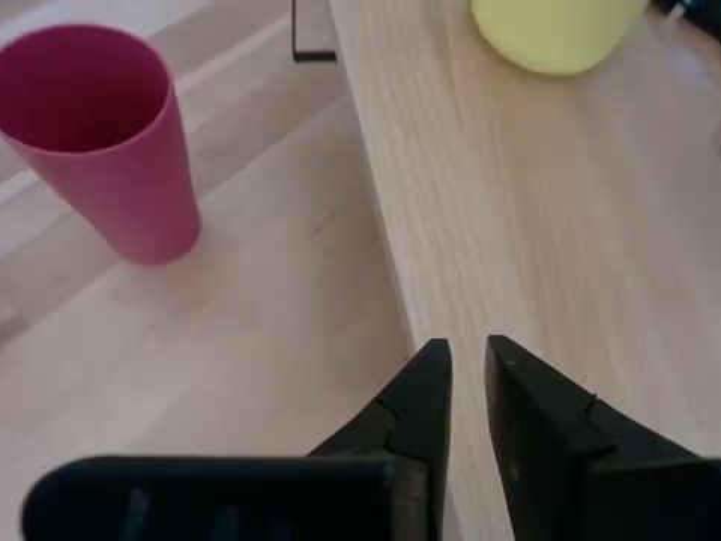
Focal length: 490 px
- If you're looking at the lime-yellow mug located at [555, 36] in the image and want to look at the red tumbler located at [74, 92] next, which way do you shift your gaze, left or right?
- left
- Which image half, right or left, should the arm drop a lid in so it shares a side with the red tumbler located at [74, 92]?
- left
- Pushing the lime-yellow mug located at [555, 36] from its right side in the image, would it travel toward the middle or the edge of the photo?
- the middle
